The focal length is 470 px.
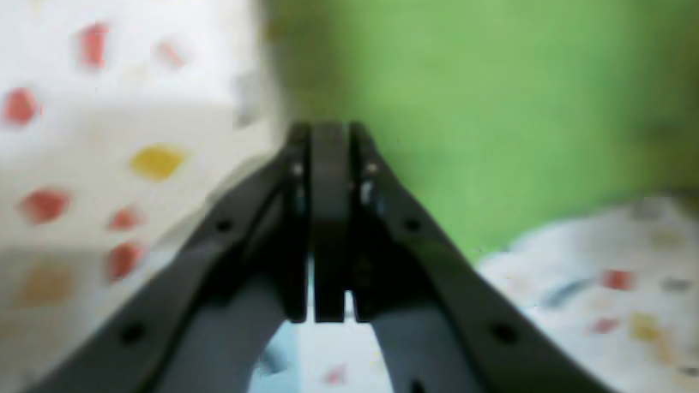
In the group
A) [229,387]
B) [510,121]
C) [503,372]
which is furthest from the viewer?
[510,121]

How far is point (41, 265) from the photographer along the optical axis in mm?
122

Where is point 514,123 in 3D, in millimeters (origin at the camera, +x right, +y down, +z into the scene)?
(51, -23, 148)

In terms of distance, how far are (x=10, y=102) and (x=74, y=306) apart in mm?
57

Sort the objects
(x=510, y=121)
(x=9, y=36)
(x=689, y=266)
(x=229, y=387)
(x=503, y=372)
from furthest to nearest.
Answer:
(x=689, y=266) > (x=510, y=121) > (x=9, y=36) > (x=229, y=387) > (x=503, y=372)

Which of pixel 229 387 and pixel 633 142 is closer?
pixel 229 387

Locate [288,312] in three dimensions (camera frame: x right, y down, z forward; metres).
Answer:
(-0.014, 0.026, 0.107)

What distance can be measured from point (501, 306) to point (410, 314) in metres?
0.017

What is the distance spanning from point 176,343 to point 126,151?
8.1 cm

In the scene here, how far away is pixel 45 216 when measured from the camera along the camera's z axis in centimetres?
12.0

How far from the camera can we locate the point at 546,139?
15.3 centimetres

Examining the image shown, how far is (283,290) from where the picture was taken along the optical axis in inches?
4.04

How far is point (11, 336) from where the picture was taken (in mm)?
121

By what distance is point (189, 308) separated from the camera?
0.069 metres

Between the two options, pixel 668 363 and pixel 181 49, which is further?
pixel 668 363

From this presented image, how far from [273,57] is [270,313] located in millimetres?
77

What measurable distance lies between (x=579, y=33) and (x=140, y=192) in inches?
5.73

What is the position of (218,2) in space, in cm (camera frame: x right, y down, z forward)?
(-3.8, -5.6, 13.1)

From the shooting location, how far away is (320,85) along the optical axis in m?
0.135

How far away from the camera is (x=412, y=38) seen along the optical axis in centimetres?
13.4

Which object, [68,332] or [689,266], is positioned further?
[689,266]

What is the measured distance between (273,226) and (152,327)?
0.105 ft

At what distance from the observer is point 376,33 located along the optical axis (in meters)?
0.131
